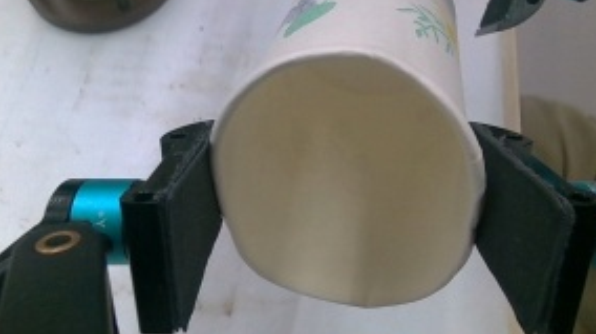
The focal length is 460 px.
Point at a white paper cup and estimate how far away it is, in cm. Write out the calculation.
Pixel: (376, 209)
Edges: (213, 158), (462, 110)
Size in pixels = √((462 - 213)² + (158 - 110)²) = 254 px
True size ≈ 4.9 cm
Depth = focal length × true size / size in pixels = 460 × 4.9 / 254 = 8.9 cm
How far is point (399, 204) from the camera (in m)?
0.093
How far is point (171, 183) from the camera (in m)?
0.078
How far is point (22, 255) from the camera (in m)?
0.066
